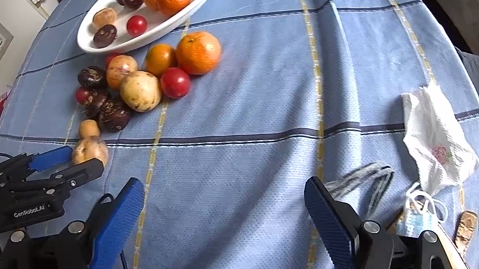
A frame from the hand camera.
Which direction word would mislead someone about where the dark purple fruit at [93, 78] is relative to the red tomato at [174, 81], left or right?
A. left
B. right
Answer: B. right
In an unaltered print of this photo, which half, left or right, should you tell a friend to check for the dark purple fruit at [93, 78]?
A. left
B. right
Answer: A. left
